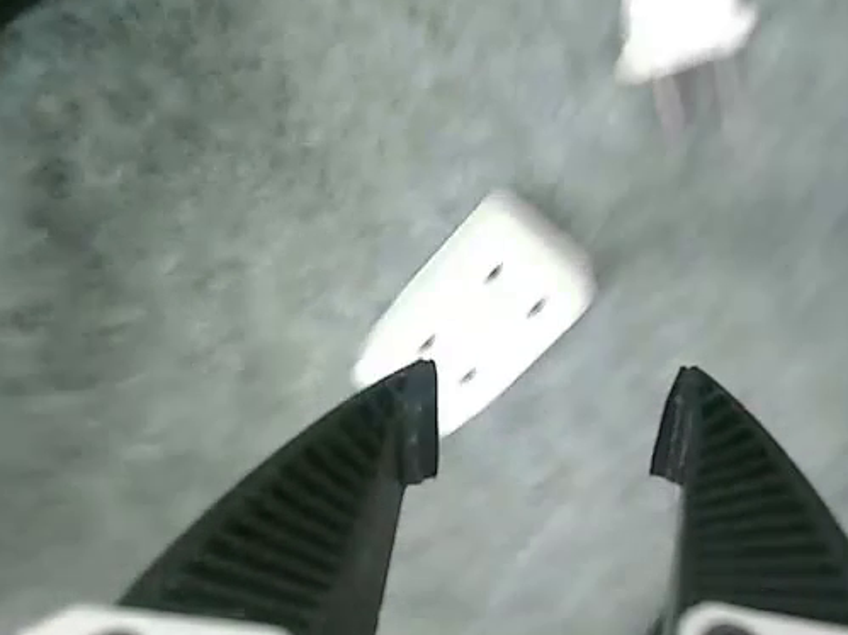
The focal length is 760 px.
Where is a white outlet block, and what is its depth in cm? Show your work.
Location: (478, 301)
Edge pixels: (417, 271), (526, 369)
Size in pixels = sqrt((526 - 417)^2 + (369 - 271)^2) = 147 px
Physical size ≈ 3.4 cm
Distance = focal length * physical size / size in pixels = 760 * 3.4 / 147 = 17.6 cm
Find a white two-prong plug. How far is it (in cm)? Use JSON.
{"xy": [682, 4], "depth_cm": 15.2}
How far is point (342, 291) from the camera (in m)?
0.183
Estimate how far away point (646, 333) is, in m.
0.187
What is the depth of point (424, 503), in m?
0.207
